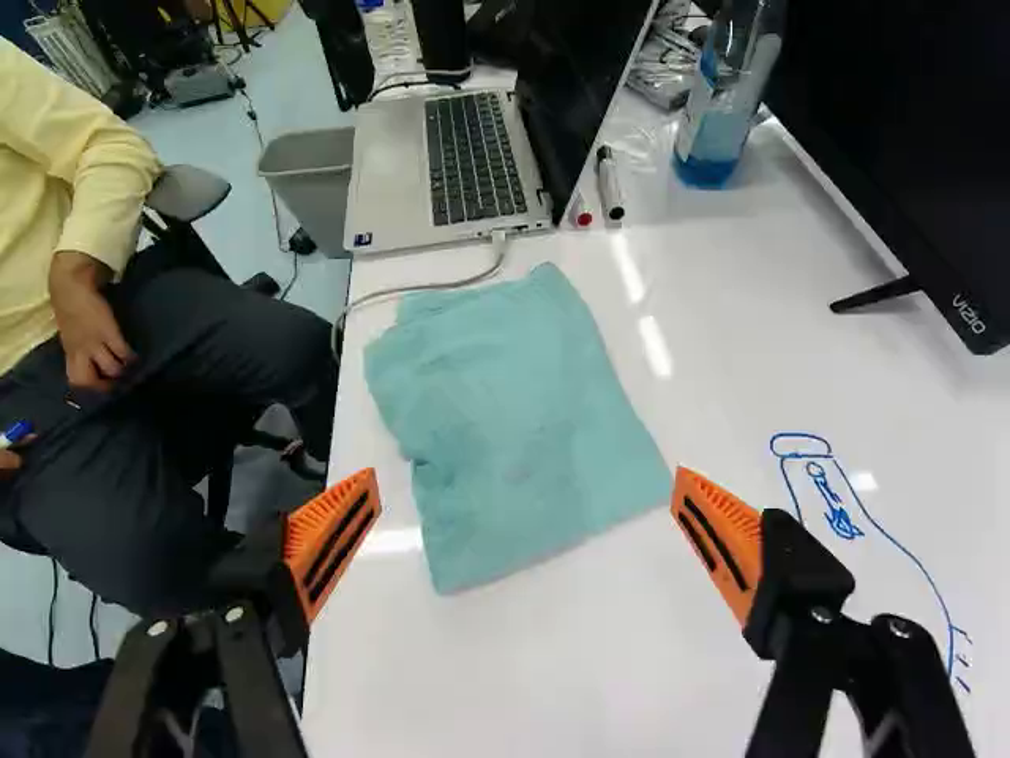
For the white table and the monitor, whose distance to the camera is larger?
monitor
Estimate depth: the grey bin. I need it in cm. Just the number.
122.8
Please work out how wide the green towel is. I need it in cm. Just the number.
17.0
